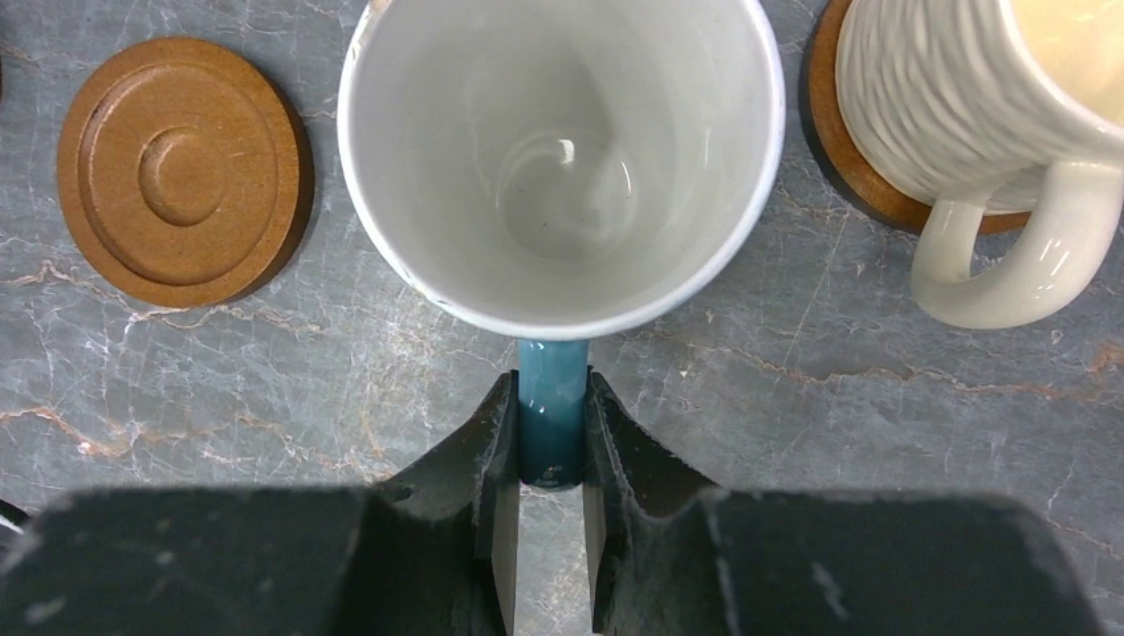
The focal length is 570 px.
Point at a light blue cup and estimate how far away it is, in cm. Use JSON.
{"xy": [563, 126], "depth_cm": 17.0}
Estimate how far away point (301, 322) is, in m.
0.24
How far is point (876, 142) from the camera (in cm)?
18.1
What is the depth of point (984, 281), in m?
0.14
